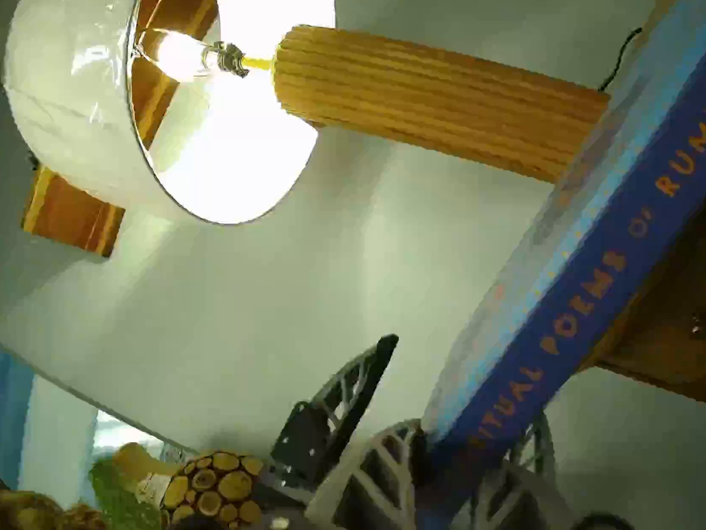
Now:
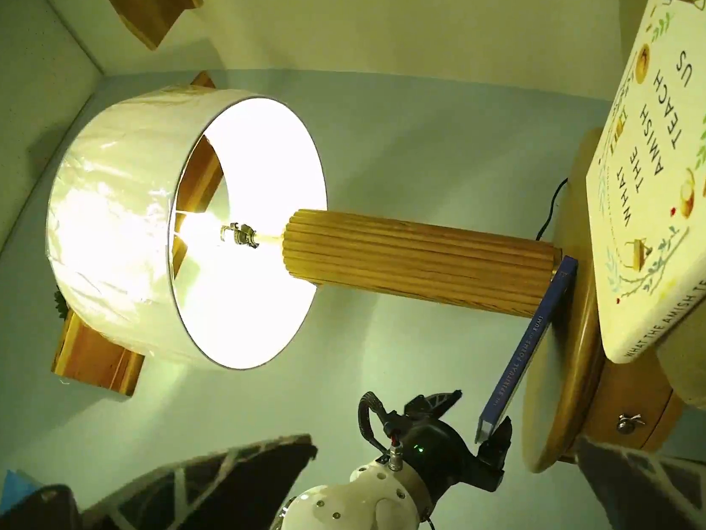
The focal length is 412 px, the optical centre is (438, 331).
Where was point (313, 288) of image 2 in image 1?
[314, 133]
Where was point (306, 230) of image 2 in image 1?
[305, 48]
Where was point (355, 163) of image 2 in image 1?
[375, 1]
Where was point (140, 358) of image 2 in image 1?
[118, 213]
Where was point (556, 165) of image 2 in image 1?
[615, 31]
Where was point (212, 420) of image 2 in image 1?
[195, 288]
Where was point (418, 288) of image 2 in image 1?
[443, 134]
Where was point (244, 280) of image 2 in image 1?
[233, 126]
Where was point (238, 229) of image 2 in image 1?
[223, 49]
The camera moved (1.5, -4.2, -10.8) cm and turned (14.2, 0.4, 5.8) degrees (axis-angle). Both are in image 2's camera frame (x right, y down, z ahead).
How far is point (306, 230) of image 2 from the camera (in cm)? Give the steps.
Same point in image 1: (305, 48)
Lens distortion: too large to triangulate
Estimated depth ≈ 63.0 cm
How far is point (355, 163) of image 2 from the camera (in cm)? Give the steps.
Same point in image 1: (375, 1)
Lens distortion: too large to triangulate
Estimated depth ≈ 117.5 cm
